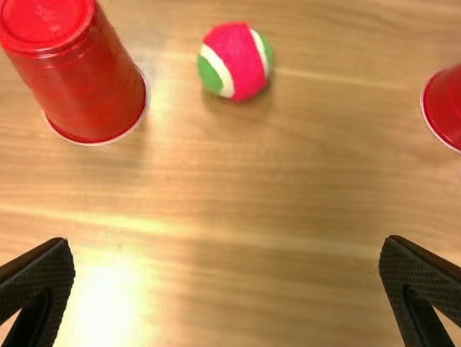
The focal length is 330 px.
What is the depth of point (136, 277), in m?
0.25
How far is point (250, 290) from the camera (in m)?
0.26
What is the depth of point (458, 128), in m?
0.30
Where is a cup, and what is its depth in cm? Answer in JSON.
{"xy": [51, 26], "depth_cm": 19.2}
